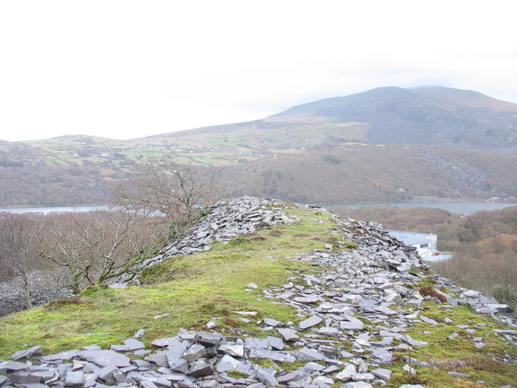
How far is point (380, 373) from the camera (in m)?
5.14
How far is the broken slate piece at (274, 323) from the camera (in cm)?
659.0
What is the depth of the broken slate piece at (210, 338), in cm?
534.8
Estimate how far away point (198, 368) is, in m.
4.64
